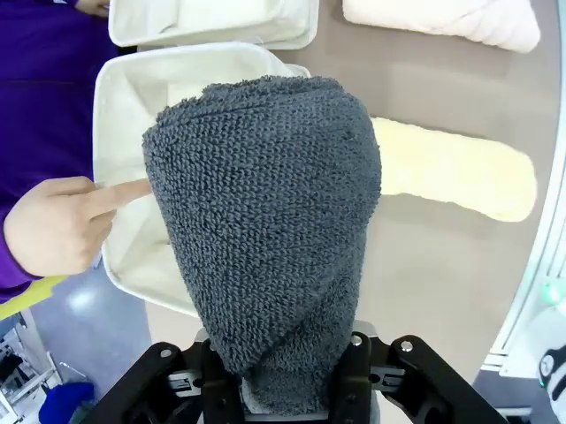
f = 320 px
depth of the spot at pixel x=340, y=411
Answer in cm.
7.4 cm
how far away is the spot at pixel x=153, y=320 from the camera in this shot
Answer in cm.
56.5 cm
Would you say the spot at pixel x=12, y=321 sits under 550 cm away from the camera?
yes
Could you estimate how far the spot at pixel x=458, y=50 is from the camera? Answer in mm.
297 mm
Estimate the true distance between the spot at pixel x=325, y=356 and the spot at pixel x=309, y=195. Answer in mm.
51 mm
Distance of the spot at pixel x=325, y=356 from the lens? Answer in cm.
9.2 cm
